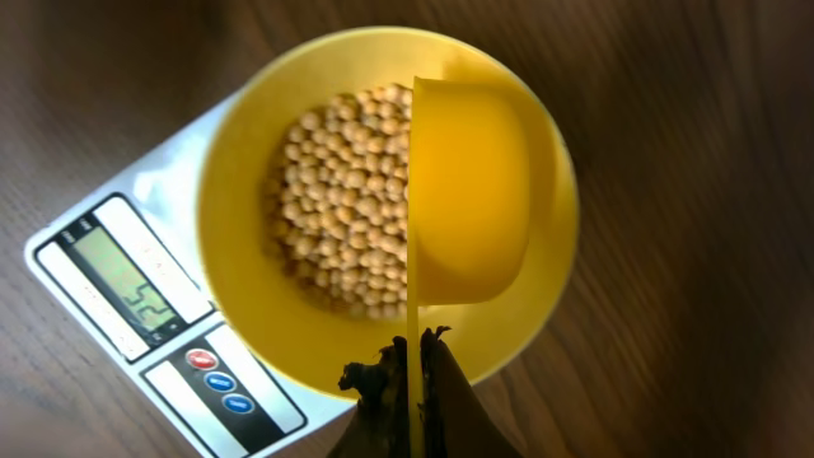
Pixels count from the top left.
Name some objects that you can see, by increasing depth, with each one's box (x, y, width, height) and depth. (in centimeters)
yellow bowl: [197, 27, 380, 372], 15.0 cm
white digital kitchen scale: [24, 98, 328, 360], 18.4 cm

